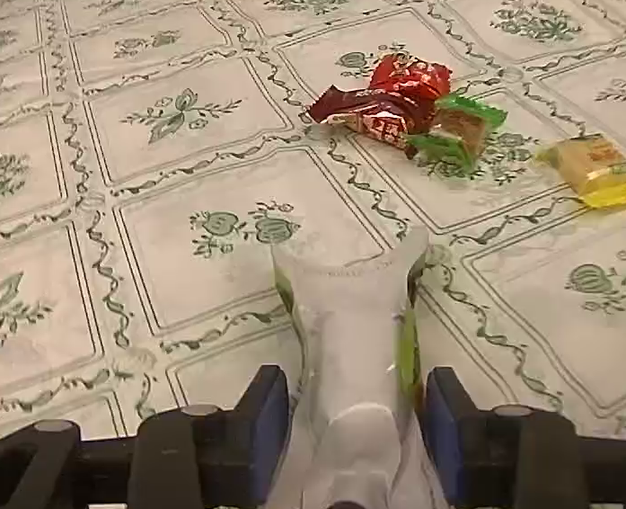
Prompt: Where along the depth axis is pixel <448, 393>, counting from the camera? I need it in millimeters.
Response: 120 mm

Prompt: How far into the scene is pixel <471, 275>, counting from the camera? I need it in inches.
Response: 8.4 in

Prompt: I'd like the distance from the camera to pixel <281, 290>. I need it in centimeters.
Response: 20.4 cm

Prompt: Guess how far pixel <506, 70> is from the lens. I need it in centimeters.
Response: 31.1 cm

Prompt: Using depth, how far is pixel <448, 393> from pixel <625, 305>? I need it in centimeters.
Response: 10.6 cm

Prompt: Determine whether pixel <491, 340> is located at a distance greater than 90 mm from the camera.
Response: yes

